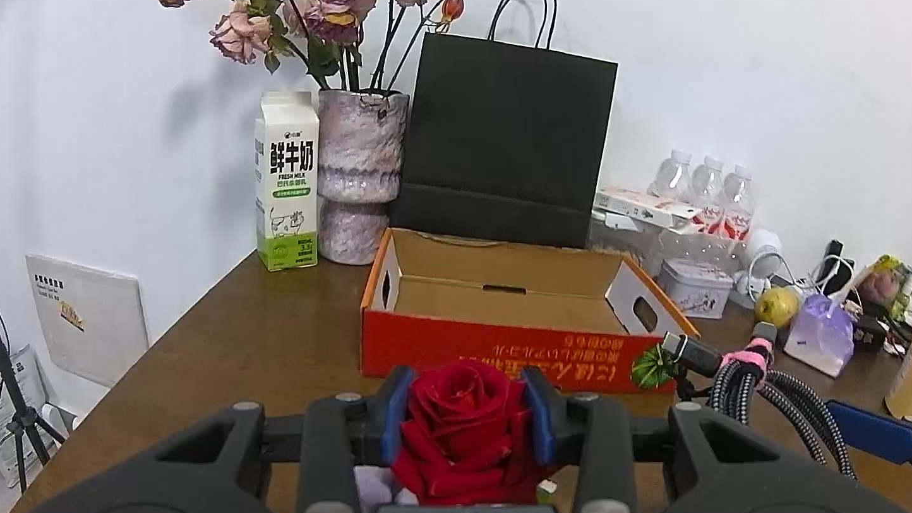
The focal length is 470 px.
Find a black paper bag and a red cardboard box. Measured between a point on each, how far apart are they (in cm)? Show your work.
Black paper bag: at (508, 126), depth: about 58.2 cm
Red cardboard box: at (574, 314), depth: about 60.6 cm
Offset across the image: about 25.7 cm
Depth offset = 60.6 - 58.2 = 2.4 cm
Total distance = sqrt(offset across the image^2 + depth offset^2) = sqrt(25.7^2 + 2.4^2) = 25.8 cm
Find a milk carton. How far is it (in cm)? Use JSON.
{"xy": [287, 126], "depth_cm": 53.9}
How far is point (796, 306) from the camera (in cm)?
58.4
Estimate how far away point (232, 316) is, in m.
0.48
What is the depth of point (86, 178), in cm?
72.2
